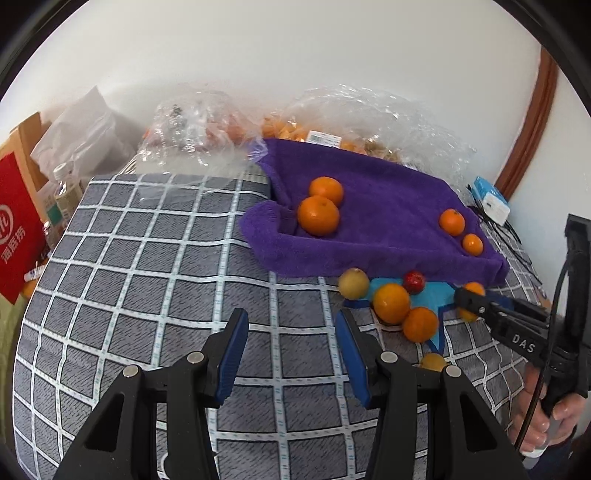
- I want the depth gap: how far behind the surface at (390, 322) is the surface at (129, 181)? I need it in m. Roughly is fine.
- 0.05m
- I want the depth gap: how far behind the surface at (385, 319) is the surface at (465, 179)? I need it in m. Roughly is fine.
- 0.33m
- What's the distance to the surface at (375, 301) from the camera position? I need it in m. Roughly is fine.
- 0.18m
- Tell me: the surface at (216, 292) or the surface at (168, 384), which is nearer the camera?
- the surface at (168, 384)
